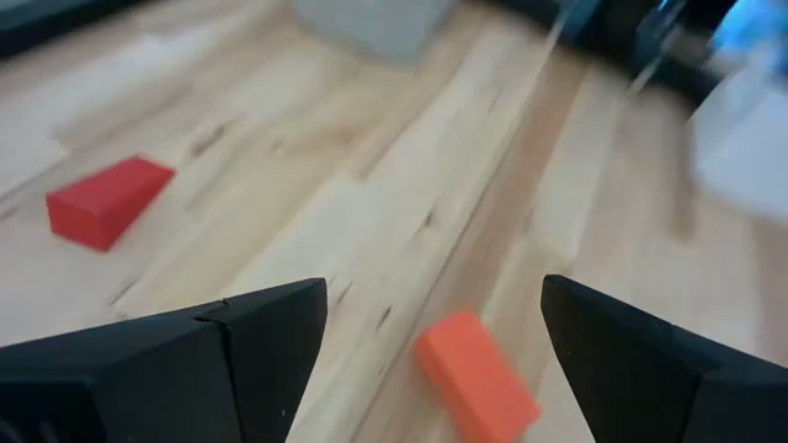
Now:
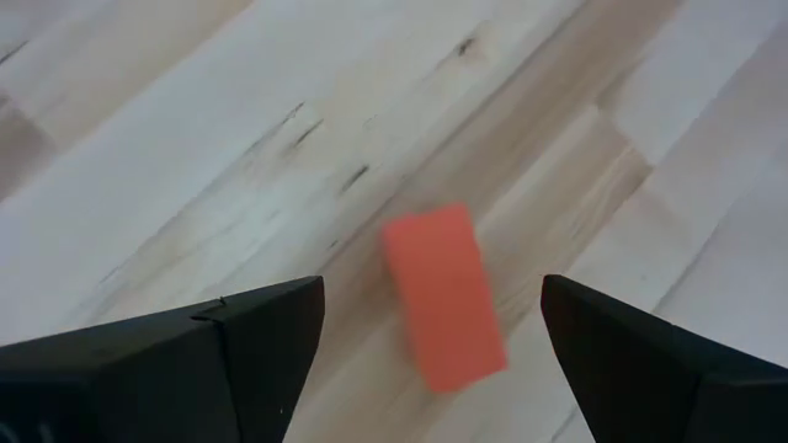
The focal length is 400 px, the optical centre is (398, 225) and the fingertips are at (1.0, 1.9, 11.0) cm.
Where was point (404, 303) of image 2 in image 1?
[453, 388]
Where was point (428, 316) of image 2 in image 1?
[476, 385]
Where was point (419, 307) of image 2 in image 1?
[467, 380]
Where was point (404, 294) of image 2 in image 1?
[453, 377]
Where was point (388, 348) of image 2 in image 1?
[449, 438]
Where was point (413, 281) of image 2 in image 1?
[457, 363]
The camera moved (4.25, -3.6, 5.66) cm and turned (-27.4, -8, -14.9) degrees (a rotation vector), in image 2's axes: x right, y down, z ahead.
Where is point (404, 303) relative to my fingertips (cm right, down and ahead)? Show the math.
In image 1: (453, 388)
Lens distortion: small
Corrected for the turn = (453, 388) rotated by (27.4, 8, 14.9) degrees = (487, 207)
Disparity in y = 207 - 303 = -96 px
Pixels from centre = 207 - 225 = -18 px
Depth = (focal length · move down - pixels from centre · move ahead) / disparity = (400 · (-3.6) - (-18) · 5.66) / (-96) = (-1440 - (-101.88)) / (-96) = -1338.12 / (-96) = 13.9 cm
Right of the camera = (x - centre x) · depth / focal length = (404 - 398) · 13.9 / 400 = 0.2 cm
Down from the camera = (y - centre y) · depth / focal length = (303 - 225) · 13.9 / 400 = 2.7 cm
From the fingertips = (right, down, depth) - fingertips = (0.2, 2.7, 13.9) - (1.0, 1.9, 11.0) = (-0.8, 0.8, 2.9) cm
Is that point where the fingertips would close? no
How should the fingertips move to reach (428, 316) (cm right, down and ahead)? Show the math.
In image 1: (476, 385)
Lens distortion: small
Corrected for the turn = (476, 385) rotated by (27.4, 8, 14.9) degrees = (510, 210)
Disparity in y = 210 - 316 = -106 px
Pixels from centre = 210 - 225 = -15 px
Depth = (focal length · move down - pixels from centre · move ahead) / disparity = (400 · (-3.6) - (-15) · 5.66) / (-106) = (-1440 - (-84.9)) / (-106) = -1355.1 / (-106) = 12.8 cm
Right of the camera = (x - centre x) · depth / focal length = (428 - 398) · 12.8 / 400 = 1.0 cm
Down from the camera = (y - centre y) · depth / focal length = (316 - 225) · 12.8 / 400 = 2.9 cm
From the fingertips = (right, down, depth) - fingertips = (1.0, 2.9, 12.8) - (1.0, 1.9, 11.0) = (0.0, 1.0, 1.8) cm
Is that point where the fingertips would close? maybe
